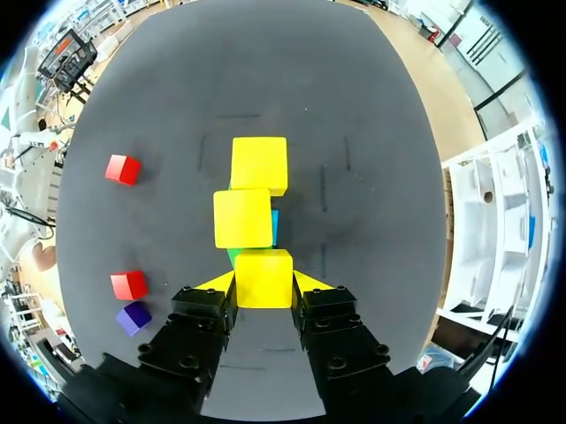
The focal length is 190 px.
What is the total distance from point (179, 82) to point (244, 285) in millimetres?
276

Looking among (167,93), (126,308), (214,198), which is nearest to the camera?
(214,198)

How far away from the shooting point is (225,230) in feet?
0.304

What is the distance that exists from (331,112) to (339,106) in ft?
0.056

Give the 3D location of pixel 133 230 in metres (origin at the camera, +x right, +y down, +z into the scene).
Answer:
(-0.164, 0.028, 0.176)

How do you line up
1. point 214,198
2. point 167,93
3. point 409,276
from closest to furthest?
point 214,198 → point 409,276 → point 167,93

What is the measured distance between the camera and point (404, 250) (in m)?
0.176

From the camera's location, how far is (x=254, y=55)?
210 millimetres

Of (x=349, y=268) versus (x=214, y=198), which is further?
(x=349, y=268)

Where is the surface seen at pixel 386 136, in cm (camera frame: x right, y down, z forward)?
(14.5, -8.9, 19.4)

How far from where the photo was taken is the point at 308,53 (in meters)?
0.210

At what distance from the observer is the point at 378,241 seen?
17.8cm

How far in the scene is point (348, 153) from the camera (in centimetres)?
19.0

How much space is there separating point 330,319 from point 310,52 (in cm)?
32.2

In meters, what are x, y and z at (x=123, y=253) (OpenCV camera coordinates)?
(-0.183, 0.058, 0.172)

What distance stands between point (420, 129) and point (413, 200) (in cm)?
12.1

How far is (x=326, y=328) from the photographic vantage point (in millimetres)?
62

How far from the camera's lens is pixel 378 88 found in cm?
20.4

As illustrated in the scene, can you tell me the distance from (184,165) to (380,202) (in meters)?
0.220

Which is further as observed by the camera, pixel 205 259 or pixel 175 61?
pixel 175 61

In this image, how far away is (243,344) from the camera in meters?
0.162

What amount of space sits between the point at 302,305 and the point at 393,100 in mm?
295
